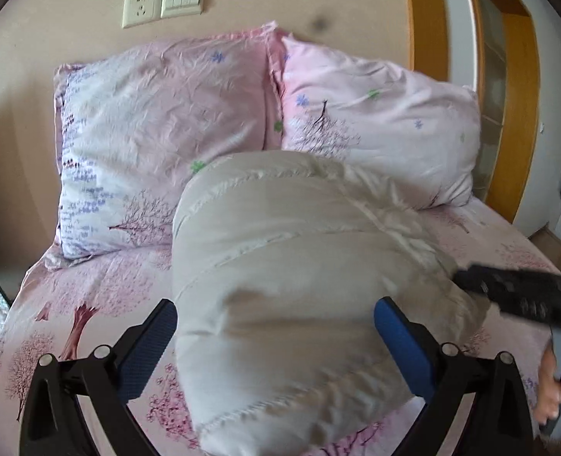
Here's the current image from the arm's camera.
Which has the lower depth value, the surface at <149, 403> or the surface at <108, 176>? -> Looks like the surface at <149, 403>.
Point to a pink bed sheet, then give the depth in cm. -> <84, 299>, 24.5 cm
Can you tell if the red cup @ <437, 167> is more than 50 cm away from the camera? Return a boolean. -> I can't tell, because I don't see any red cup.
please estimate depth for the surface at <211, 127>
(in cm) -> Roughly 34.0 cm.
